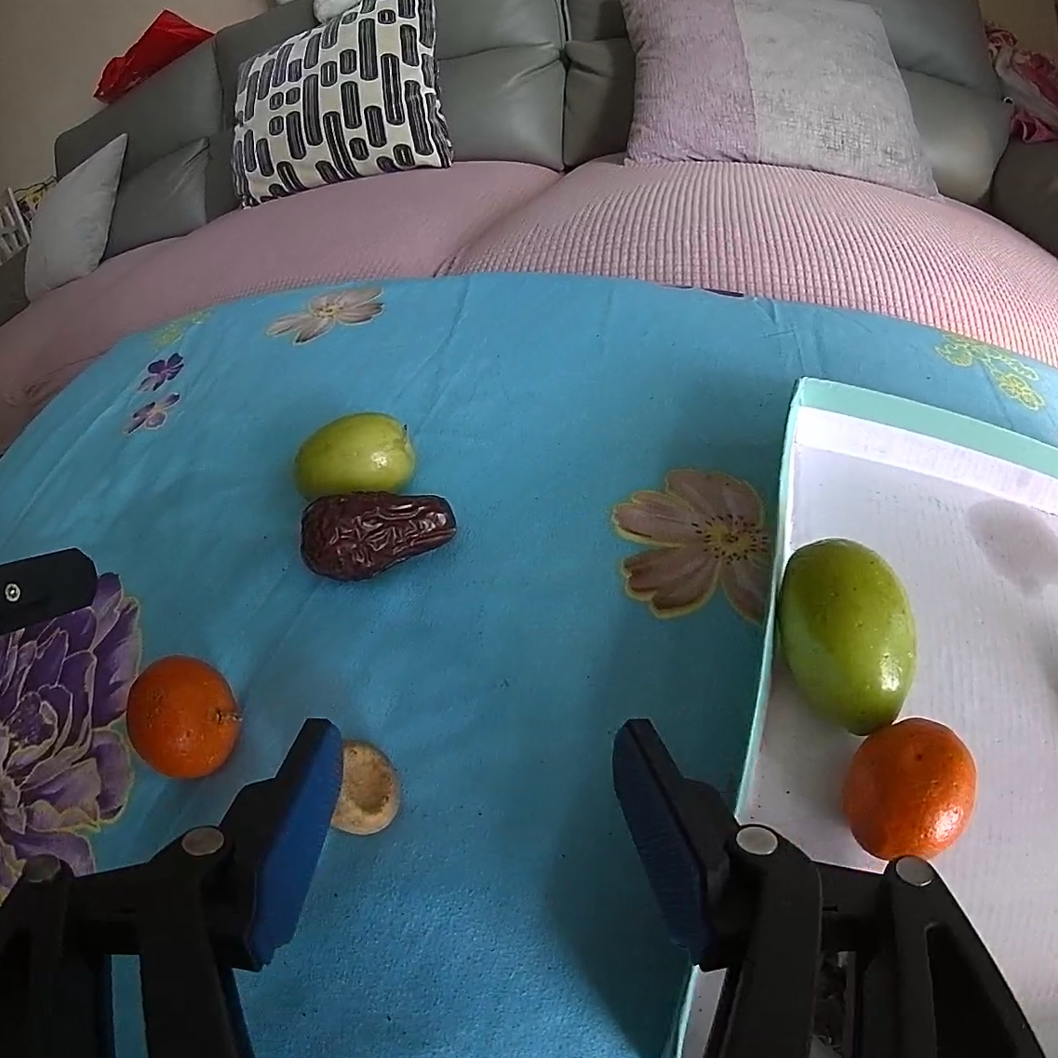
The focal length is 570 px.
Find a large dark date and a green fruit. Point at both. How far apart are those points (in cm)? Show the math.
Large dark date: at (354, 538), depth ≈ 19.1 cm
Green fruit: at (845, 622), depth ≈ 11.8 cm
Offset in the image plane ≈ 13.4 cm
Depth offset = 19.1 − 11.8 = 7.3 cm
Distance = √(offset in the image plane² + depth offset²) = √(13.4² + 7.3²) = 15.3 cm
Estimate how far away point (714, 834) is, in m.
0.071
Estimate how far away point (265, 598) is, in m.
0.206
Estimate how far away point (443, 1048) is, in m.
0.104
